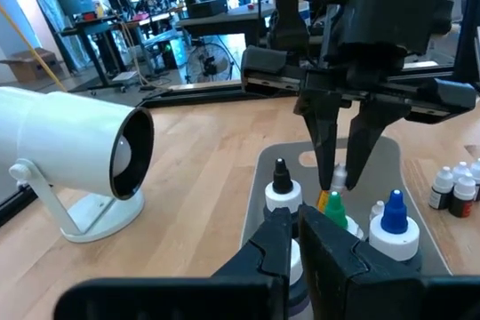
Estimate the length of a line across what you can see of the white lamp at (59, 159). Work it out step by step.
Physical size ≈ 13.0 cm
Opposite edges: (51, 212), (70, 94)
Size in the image = √((70 − 51)² + (212 − 94)²) = 120 px
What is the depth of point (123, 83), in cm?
397.1
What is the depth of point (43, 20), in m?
4.153
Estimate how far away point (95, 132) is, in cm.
28.2
